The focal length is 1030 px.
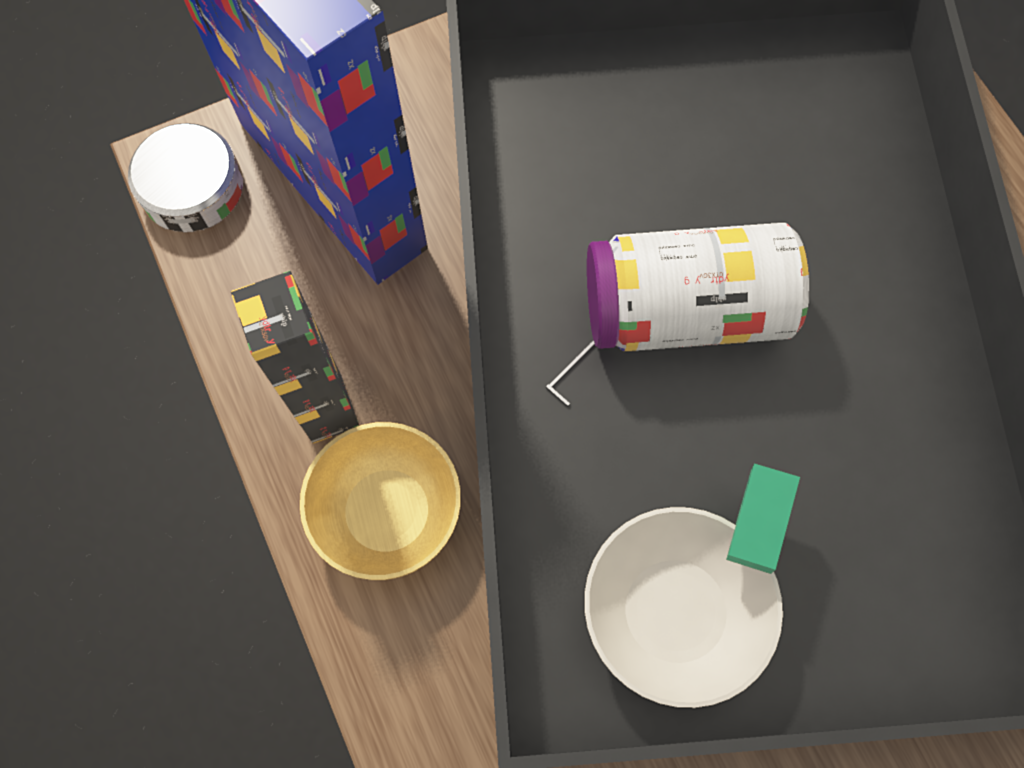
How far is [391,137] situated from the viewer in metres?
0.66

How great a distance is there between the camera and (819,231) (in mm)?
825

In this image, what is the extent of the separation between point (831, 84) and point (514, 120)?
27.1cm

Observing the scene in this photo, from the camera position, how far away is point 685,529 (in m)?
0.72

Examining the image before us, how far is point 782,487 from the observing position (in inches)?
27.17

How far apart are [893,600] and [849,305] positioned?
0.747ft

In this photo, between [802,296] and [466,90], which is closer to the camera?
[802,296]

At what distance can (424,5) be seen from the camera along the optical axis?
190.7 cm

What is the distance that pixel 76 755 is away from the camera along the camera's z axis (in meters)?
1.47

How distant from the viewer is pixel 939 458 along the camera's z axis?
76.1cm

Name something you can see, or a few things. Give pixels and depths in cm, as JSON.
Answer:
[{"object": "jar", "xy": [697, 287], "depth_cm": 71.9}, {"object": "block", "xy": [763, 519], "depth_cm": 68.5}]

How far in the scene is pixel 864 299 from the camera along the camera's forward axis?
0.80 metres

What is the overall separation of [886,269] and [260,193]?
0.51 metres

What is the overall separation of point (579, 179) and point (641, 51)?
0.451 feet

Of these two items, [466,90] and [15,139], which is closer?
[466,90]

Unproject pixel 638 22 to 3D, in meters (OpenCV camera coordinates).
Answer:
(0.109, -0.312, 0.885)

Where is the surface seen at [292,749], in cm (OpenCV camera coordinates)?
(-31.5, 52.4, 147.2)
